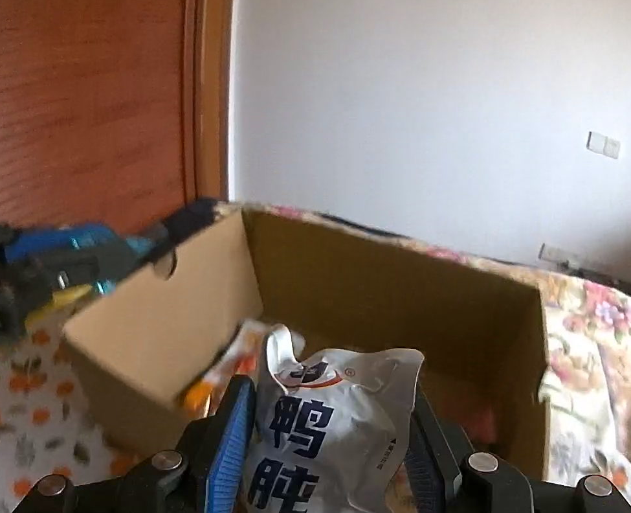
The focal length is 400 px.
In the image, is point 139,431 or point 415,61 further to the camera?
point 415,61

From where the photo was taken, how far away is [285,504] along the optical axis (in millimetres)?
90

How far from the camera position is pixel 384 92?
5.868ft

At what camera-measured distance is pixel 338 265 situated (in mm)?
382

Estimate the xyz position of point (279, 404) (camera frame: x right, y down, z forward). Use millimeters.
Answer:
(-10, 41, 105)

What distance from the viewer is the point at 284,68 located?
193.1cm

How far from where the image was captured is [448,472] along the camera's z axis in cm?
7.2

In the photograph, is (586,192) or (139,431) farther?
(586,192)

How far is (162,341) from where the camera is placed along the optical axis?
0.314 meters

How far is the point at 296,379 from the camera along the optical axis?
0.364 feet

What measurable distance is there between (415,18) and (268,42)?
2.543 feet

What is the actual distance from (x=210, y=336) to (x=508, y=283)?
278 millimetres

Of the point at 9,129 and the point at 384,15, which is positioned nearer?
the point at 9,129

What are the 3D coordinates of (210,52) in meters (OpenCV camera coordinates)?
(-0.531, -1.042, 1.791)

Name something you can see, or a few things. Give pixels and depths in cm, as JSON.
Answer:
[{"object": "cardboard box", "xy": [334, 274], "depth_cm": 38.8}, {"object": "white pouch", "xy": [327, 456], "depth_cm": 9.5}, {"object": "bed", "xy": [30, 436], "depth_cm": 26.2}]

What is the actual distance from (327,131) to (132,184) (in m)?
1.236

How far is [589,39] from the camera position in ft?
4.163

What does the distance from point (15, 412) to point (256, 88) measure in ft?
6.746
